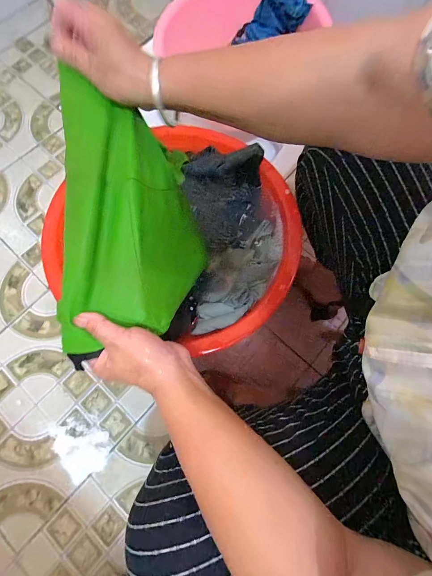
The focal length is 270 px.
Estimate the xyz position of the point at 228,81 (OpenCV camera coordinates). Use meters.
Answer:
(0.011, -0.186, 0.247)

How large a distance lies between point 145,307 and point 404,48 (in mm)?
305

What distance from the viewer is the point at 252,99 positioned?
0.829 feet

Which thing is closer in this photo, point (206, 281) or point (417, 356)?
point (417, 356)

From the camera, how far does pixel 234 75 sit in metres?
0.244

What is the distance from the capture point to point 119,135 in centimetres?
29.4

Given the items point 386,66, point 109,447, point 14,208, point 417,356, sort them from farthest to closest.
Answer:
point 14,208
point 109,447
point 386,66
point 417,356

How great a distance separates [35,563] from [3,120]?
883 millimetres

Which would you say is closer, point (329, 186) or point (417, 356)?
point (417, 356)

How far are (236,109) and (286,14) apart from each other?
0.566 m

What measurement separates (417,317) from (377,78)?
185mm

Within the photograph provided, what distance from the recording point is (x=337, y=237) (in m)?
0.418

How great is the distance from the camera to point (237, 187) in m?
0.501

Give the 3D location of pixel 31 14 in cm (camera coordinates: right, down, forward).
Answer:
(-49.3, -73.2, 73.0)

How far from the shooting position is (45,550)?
0.417 m

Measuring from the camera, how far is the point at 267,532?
0.633ft

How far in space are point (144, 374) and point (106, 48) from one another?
0.307 metres

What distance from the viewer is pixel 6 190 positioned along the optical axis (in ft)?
1.969

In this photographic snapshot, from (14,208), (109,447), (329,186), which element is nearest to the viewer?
(329,186)

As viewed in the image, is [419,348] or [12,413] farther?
[12,413]

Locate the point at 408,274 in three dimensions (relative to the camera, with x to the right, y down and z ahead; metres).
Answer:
(0.138, -0.010, 0.196)

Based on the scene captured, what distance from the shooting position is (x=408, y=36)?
19.7 cm

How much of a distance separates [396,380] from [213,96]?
28.5 centimetres
